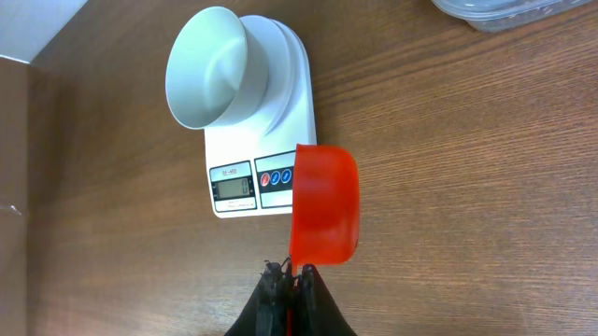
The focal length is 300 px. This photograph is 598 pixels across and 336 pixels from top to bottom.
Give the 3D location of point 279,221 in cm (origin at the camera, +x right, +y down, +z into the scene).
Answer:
(-1.9, 6.0, 34.0)

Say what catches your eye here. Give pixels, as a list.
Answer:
- scoop [325,202]

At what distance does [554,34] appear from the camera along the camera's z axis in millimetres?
215

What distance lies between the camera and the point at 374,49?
0.290m

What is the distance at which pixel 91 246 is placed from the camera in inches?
23.08

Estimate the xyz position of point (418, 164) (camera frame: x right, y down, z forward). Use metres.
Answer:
(0.105, -0.003, 0.262)

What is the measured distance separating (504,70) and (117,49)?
24.78 inches

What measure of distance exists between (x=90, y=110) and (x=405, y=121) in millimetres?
638

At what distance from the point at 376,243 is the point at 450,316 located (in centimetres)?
8.1

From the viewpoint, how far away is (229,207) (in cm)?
36.2

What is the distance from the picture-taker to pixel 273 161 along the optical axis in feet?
1.060

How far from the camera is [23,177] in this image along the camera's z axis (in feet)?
2.660

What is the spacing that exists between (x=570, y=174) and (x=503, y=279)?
0.088 meters

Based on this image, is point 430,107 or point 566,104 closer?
point 566,104

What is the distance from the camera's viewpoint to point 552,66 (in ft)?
0.704

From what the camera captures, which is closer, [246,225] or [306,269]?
[306,269]

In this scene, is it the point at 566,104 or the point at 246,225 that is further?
the point at 246,225

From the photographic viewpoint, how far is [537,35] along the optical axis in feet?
0.723
